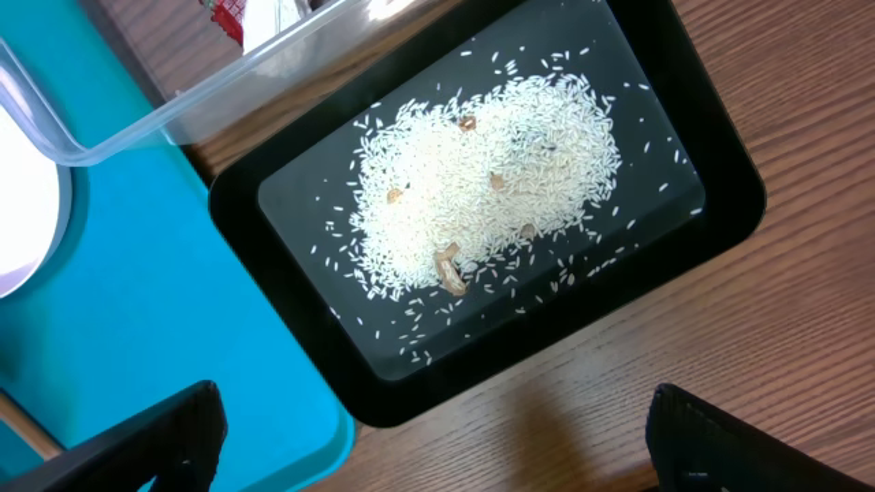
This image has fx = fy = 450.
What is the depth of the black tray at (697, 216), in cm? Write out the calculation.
Real span: about 27.7 cm
Edges: (271, 300), (702, 68)
Span in the image = sqrt((702 - 271)^2 + (300 - 68)^2) = 489 px
Depth = focal length * real span / span in the image = 450 * 27.7 / 489 = 25.5 cm
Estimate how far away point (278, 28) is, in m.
0.246
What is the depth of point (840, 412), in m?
0.304
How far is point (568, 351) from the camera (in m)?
0.307
